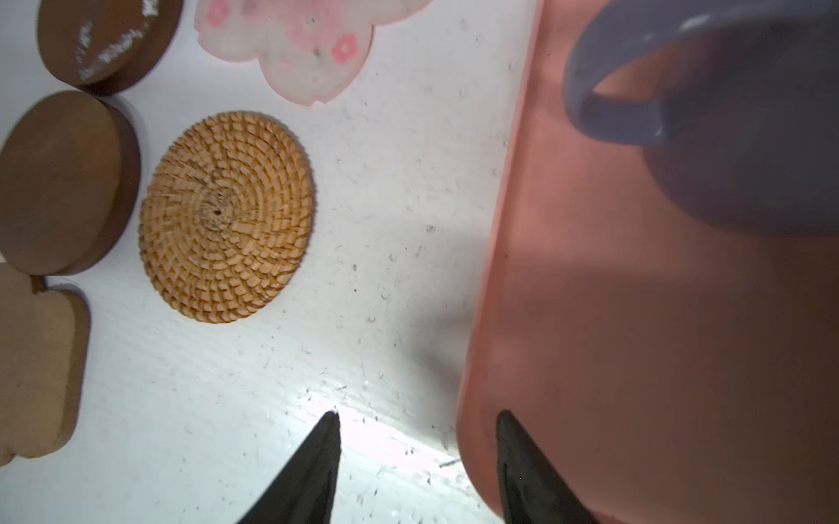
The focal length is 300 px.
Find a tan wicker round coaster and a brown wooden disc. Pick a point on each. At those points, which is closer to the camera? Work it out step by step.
Tan wicker round coaster: pixel (225, 215), depth ~ 15.7 cm
Brown wooden disc: pixel (71, 153), depth ~ 17.9 cm
Depths: 15.7 < 17.9
Closer to the camera: tan wicker round coaster
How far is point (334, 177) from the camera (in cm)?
15.0
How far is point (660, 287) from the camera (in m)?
0.11
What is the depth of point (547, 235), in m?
0.12
